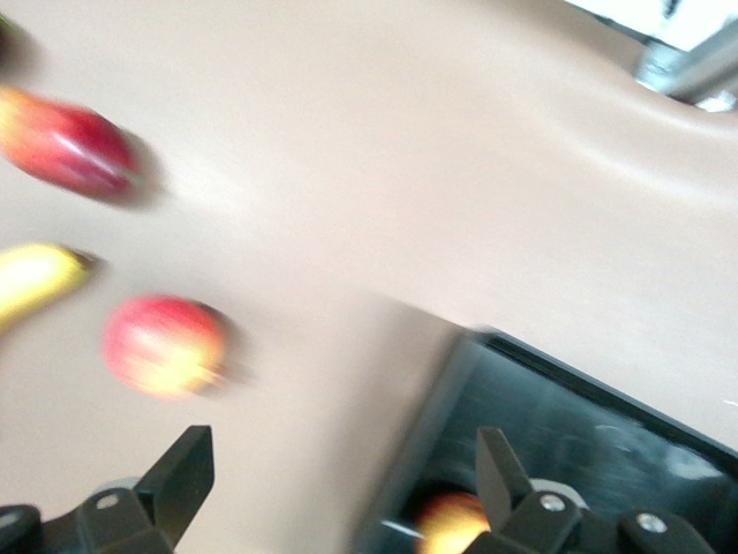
To push the banana seen at (39, 271) away from the apple seen at (452, 519), should I put my hand on the right or left side of the banana seen at (39, 271), as seen from the camera?
=> Right.
If the goal is to get the red fruit seen at (62, 144) nearer the photo's vertical midline, should I tap its right or left side?
=> Left.
Which side edge of the image does the banana seen at (39, 271) fail to be nearer to than the apple seen at (452, 519), left or right?
=> Right.
